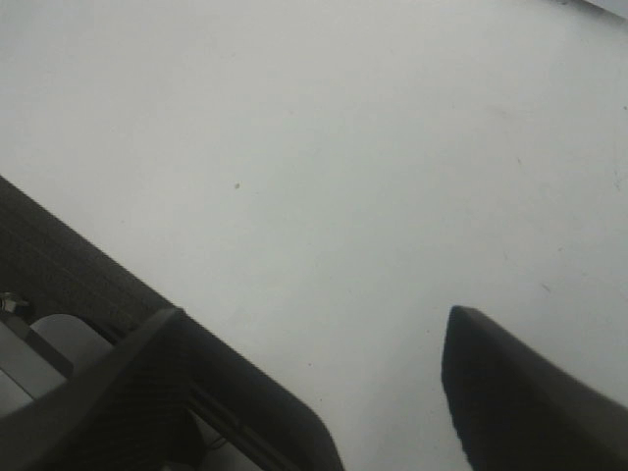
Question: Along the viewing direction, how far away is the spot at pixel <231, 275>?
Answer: Roughly 32.5 cm.

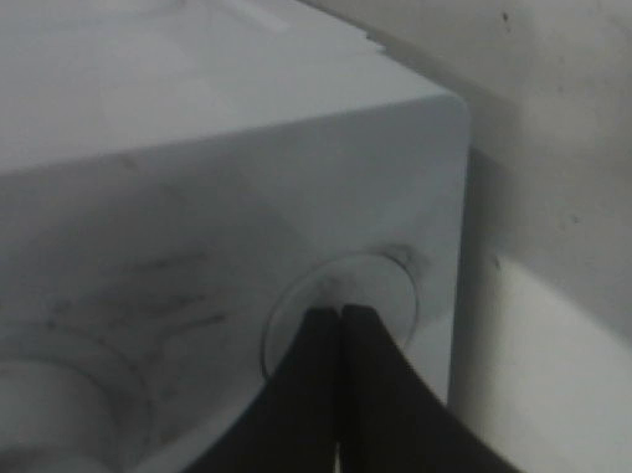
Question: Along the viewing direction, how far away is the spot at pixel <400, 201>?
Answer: Roughly 12.1 cm.

